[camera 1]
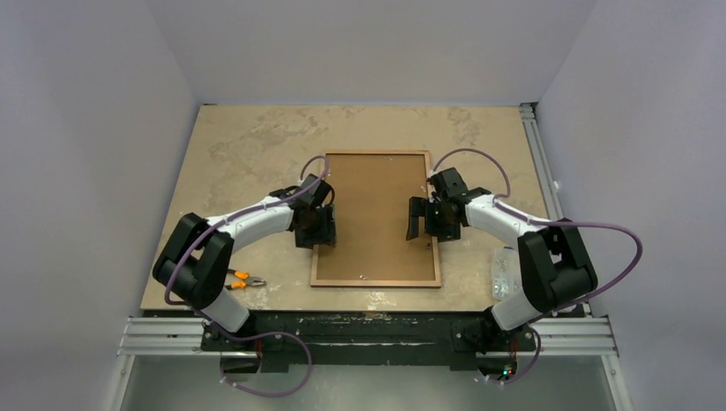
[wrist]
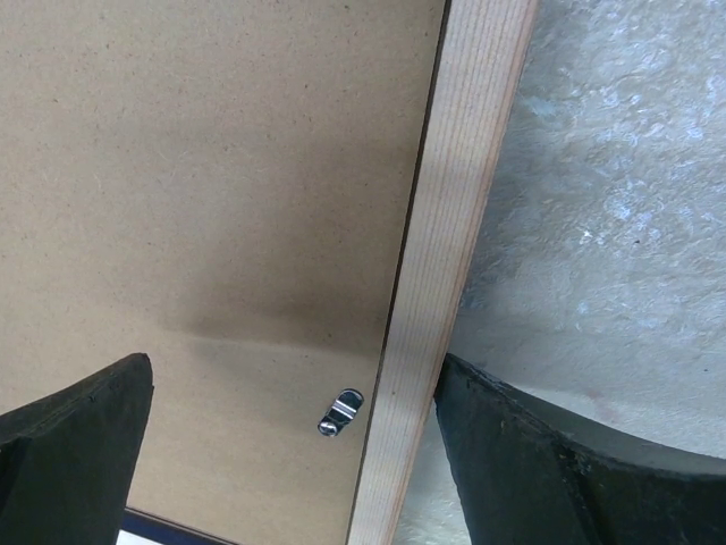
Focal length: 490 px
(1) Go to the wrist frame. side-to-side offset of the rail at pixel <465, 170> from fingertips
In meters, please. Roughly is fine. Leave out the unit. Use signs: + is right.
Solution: 0.04
